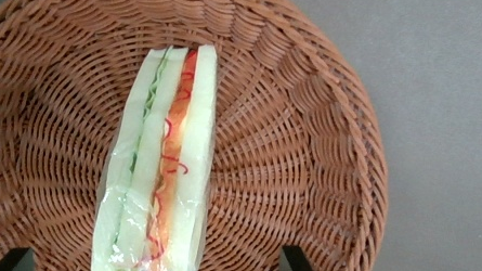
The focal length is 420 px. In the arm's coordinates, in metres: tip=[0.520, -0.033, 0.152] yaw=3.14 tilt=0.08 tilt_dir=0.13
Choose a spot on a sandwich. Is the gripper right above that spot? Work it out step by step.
Sandwich: at (156, 180)
Going straight down, the gripper lands at: (193, 201)
Error right in the picture: about -0.019 m
Error up in the picture: about 0.011 m
Picture right, in the arm's axes = (cos(yaw), sin(yaw)) = (cos(3.14), sin(3.14)) = (-1.000, 0.002)
Picture up, in the arm's axes = (-sin(yaw), cos(yaw)) = (-0.002, -1.000)
Move = error right * picture right + error up * picture up = -0.019 * (-1.000, 0.002) + 0.011 * (-0.002, -1.000) = (0.019, -0.011) m
Target = tip + move = (0.520, -0.033) + (0.019, -0.011) = (0.539, -0.044) m
Distance to move = sqrt(0.019^2 + (-0.011)^2) = 0.022 m
Lined up (within 0.02 m)? 0.022 >= 0.02, so no
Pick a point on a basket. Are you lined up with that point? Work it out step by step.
Basket: at (295, 121)
Going straight down, the gripper lands at: (193, 201)
Error right in the picture: about 0.061 m
Error up in the picture: about 0.024 m
Picture right, in the arm's axes = (cos(yaw), sin(yaw)) = (cos(3.14), sin(3.14)) = (-1.000, 0.002)
Picture up, in the arm's axes = (-sin(yaw), cos(yaw)) = (-0.002, -1.000)
Move = error right * picture right + error up * picture up = 0.061 * (-1.000, 0.002) + 0.024 * (-0.002, -1.000) = (-0.061, -0.024) m
Target = tip + move = (0.520, -0.033) + (-0.061, -0.024) = (0.459, -0.057) m
Distance to move = sqrt((-0.061)^2 + (-0.024)^2) = 0.066 m
Lined up (within 0.02 m)? 0.066 >= 0.02, so no
